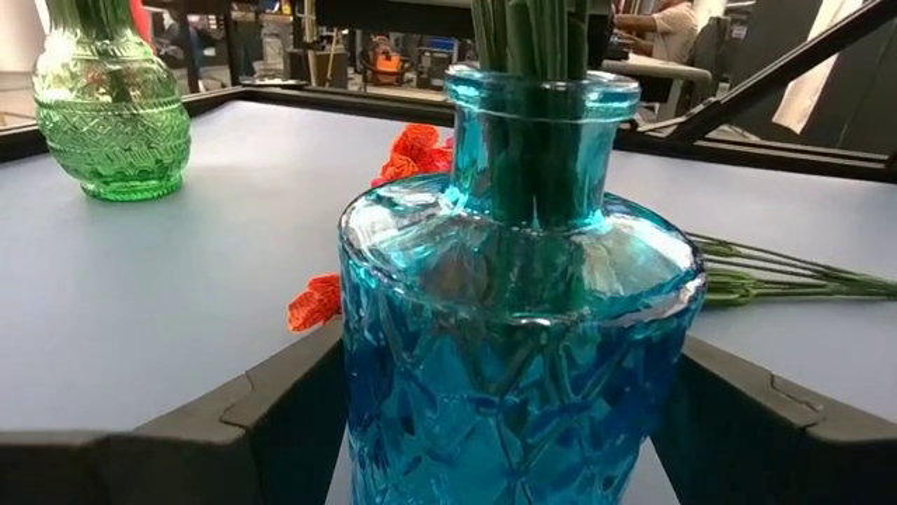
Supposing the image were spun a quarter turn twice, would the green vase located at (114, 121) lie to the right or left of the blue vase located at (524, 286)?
right
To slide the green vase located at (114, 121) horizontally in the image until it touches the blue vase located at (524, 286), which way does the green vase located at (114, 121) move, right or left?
right
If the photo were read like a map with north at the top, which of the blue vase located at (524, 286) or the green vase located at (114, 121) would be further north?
the green vase
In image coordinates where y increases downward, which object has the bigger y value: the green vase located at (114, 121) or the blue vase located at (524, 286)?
the blue vase
